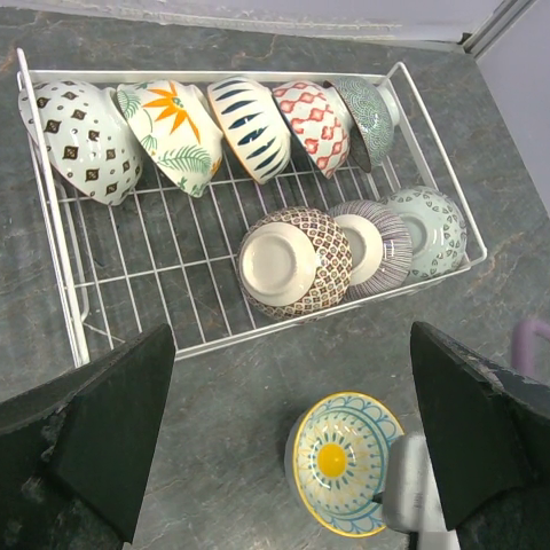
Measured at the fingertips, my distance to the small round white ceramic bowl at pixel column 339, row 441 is 34.0 centimeters.
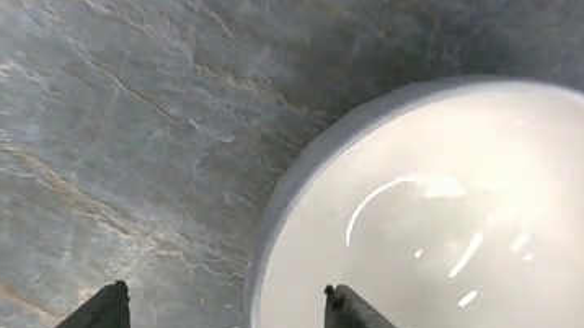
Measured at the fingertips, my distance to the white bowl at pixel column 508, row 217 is 9.9 centimeters.
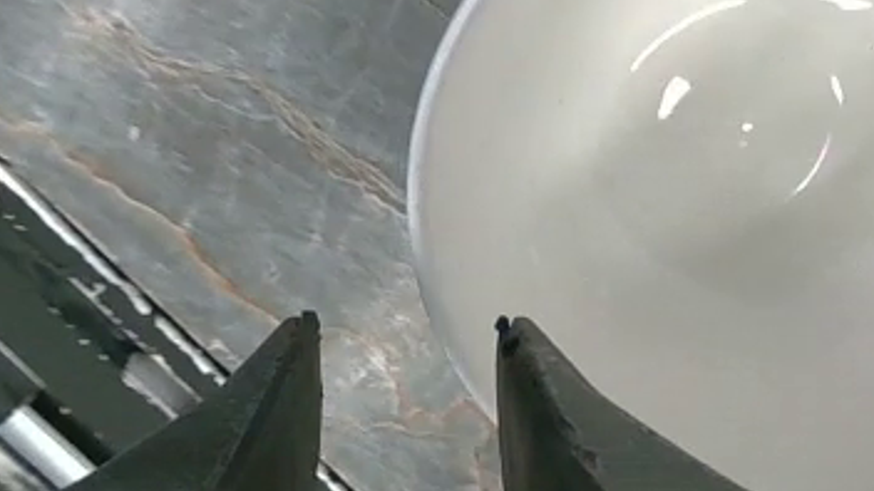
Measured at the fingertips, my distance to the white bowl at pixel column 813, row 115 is 9.5 centimeters.
